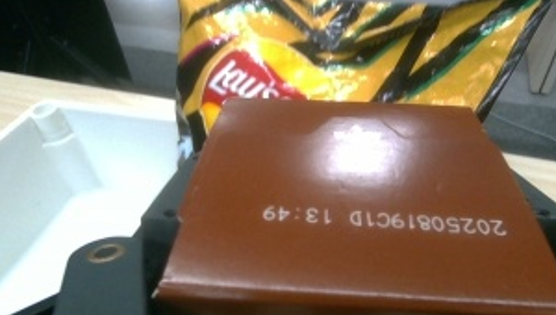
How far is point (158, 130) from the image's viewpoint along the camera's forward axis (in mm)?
272

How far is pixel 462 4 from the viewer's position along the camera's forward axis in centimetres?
13.0

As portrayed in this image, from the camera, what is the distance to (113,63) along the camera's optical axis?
1326 millimetres

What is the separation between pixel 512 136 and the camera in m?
1.232

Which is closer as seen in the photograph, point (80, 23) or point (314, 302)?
point (314, 302)

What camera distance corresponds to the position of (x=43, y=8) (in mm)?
1254

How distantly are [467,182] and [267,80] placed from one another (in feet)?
0.300

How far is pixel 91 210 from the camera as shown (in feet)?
1.052

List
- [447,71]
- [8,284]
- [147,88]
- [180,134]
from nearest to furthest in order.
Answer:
[447,71] → [180,134] → [8,284] → [147,88]

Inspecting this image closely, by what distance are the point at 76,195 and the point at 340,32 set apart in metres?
0.254

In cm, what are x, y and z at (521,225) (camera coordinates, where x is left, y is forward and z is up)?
(-4.3, 6.8, -1.2)

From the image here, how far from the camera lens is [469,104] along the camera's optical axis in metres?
0.107

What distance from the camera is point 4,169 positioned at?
0.894ft

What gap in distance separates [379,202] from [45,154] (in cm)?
29.1

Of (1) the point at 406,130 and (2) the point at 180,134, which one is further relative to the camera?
(2) the point at 180,134

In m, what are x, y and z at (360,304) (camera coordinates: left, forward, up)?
(-0.013, 0.060, -0.022)

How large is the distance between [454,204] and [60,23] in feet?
4.788

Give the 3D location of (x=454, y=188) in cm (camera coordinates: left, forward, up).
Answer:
(-3.4, 7.5, -0.6)

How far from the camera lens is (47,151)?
11.74 inches

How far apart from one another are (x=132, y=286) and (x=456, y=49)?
11.5 cm

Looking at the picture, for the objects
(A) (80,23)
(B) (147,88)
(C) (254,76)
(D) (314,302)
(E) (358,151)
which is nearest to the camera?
(D) (314,302)

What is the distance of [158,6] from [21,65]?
975mm
